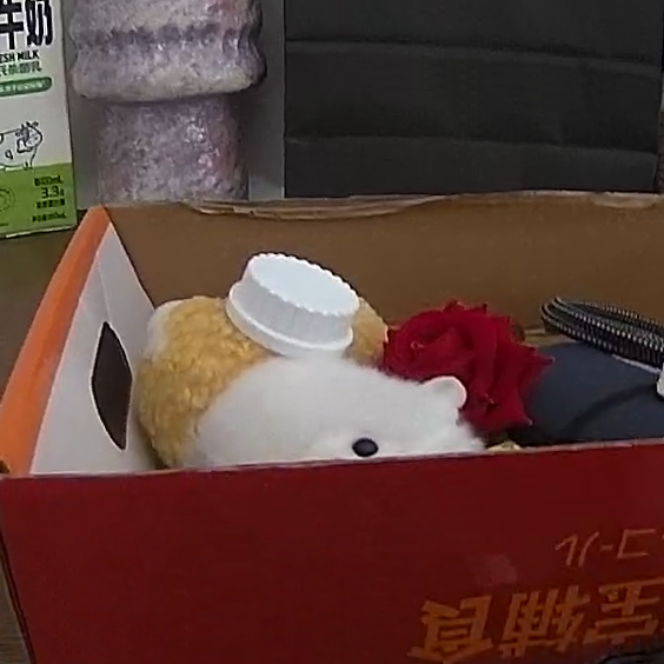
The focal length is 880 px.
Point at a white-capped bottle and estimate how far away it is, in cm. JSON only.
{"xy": [294, 306], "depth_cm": 25.5}
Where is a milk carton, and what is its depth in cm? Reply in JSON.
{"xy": [14, 83], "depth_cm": 53.8}
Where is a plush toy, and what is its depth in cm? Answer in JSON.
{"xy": [289, 412], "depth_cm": 24.4}
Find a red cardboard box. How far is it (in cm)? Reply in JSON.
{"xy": [336, 577], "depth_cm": 18.2}
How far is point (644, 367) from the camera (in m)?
0.312
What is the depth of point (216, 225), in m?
0.368
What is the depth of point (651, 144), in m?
0.546
